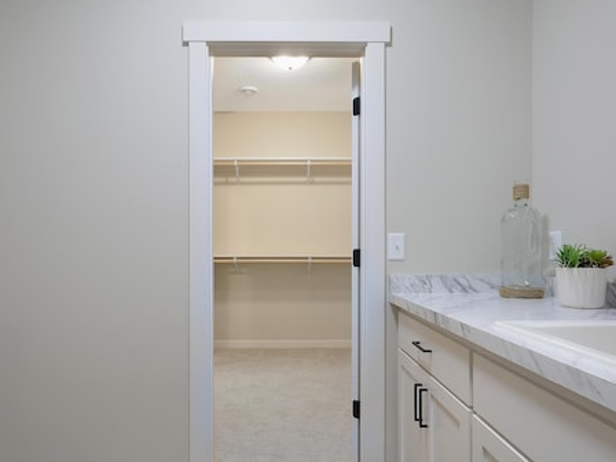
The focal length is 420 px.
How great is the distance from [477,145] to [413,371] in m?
1.01

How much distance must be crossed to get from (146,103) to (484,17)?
1.51 metres

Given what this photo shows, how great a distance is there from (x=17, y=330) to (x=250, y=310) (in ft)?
9.58

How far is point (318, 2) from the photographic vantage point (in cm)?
186

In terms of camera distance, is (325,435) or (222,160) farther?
(222,160)

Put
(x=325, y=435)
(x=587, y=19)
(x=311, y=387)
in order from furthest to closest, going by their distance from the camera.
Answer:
(x=311, y=387) > (x=325, y=435) > (x=587, y=19)

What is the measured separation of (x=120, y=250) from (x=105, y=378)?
0.55 m

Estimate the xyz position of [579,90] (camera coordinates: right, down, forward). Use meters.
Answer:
(0.99, -0.51, 1.60)

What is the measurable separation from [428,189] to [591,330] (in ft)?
3.02

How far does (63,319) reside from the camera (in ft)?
5.68

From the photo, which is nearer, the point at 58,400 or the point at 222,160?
the point at 58,400

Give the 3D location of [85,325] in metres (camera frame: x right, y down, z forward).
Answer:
(-0.95, 0.41, 1.73)

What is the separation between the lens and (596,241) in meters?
1.50

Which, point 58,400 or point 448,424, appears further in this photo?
point 58,400

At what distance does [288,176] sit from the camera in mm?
4530

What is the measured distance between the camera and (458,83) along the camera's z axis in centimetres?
188

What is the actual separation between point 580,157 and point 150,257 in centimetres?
173

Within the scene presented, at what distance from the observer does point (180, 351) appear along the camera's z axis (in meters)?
1.75

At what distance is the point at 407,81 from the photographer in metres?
1.86

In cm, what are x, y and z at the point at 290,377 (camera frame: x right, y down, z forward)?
(-15, 126, 351)

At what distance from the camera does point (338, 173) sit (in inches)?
180

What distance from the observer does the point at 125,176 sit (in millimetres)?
1774

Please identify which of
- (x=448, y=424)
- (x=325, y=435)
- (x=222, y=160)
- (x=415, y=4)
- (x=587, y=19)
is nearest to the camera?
(x=448, y=424)
